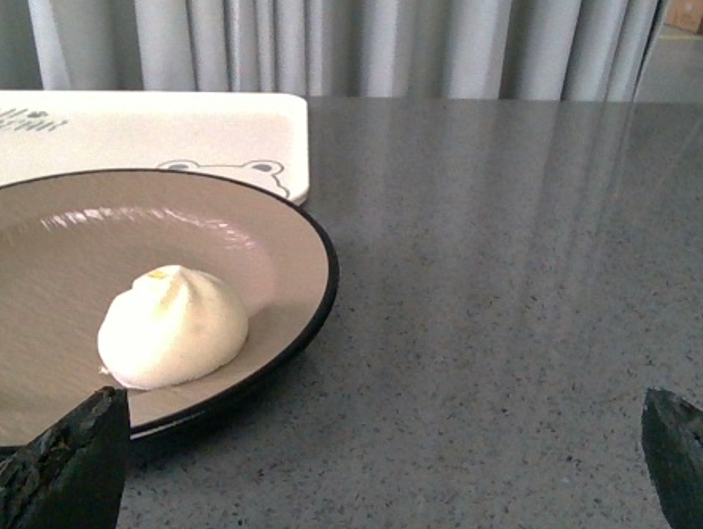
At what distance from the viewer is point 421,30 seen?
2.351 ft

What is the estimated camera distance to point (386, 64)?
28.18 inches

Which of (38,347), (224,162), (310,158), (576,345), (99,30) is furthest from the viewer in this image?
(99,30)

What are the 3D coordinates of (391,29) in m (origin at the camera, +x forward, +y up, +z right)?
(0.690, 0.256, 0.042)

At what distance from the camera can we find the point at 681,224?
1.521 ft

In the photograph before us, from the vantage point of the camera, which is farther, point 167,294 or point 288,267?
point 288,267

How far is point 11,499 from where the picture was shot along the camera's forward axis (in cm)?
7.2

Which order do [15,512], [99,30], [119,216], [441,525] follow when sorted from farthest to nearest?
[99,30], [119,216], [441,525], [15,512]

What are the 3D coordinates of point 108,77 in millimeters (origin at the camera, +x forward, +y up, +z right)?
(714, 216, -281)

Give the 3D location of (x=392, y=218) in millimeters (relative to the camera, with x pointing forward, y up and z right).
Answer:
(454, 33, 29)

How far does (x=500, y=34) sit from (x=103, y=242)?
1.741ft

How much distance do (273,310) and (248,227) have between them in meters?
0.077

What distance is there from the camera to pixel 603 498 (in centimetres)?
24.6

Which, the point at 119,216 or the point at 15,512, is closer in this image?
the point at 15,512

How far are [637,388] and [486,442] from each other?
87mm

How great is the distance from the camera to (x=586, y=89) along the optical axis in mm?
750

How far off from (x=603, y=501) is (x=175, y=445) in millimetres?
170

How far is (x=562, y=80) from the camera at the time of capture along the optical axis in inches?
29.32

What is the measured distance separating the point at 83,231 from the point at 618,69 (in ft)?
2.086

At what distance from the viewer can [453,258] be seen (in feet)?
1.330

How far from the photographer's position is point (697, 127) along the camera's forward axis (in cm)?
66.9

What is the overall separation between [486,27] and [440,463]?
0.570 metres

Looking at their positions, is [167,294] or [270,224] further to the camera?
[270,224]
